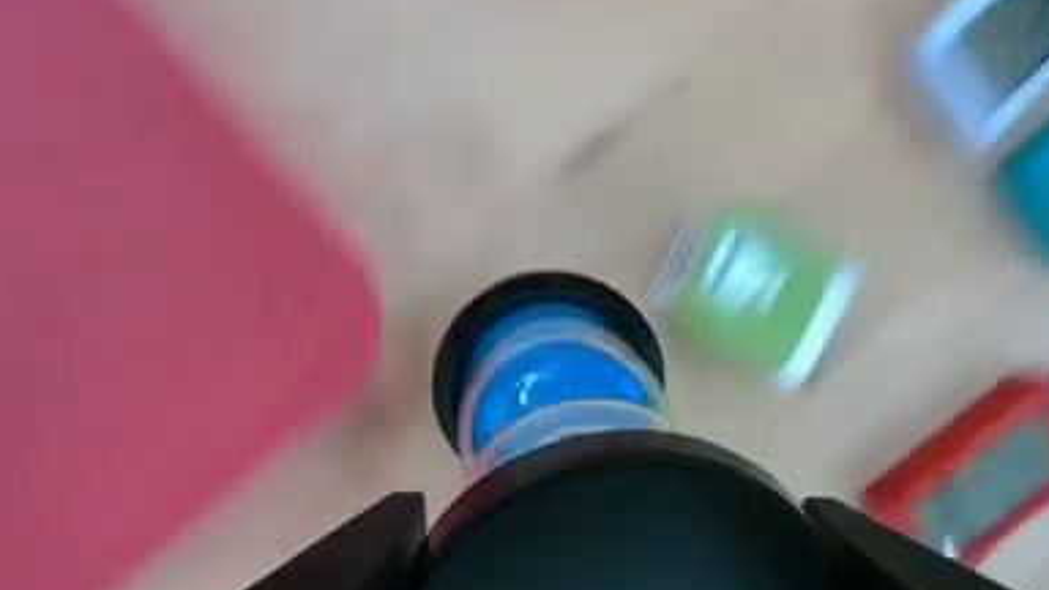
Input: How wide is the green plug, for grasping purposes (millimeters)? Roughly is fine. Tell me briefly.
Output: Measured across, the green plug comes to 34 millimetres.
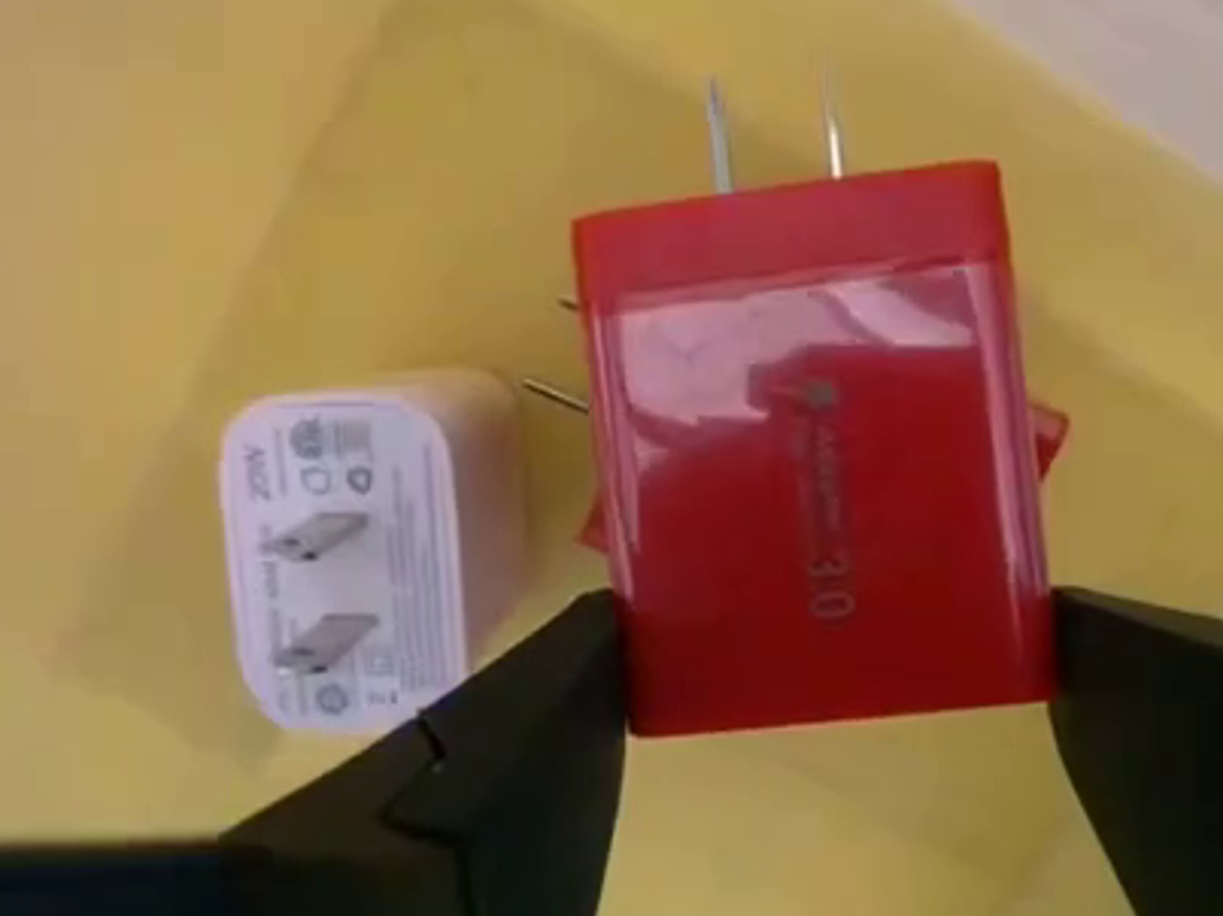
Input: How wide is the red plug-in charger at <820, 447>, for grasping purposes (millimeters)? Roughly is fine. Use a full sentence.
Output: Measured across, the red plug-in charger at <820, 447> comes to 43 millimetres.
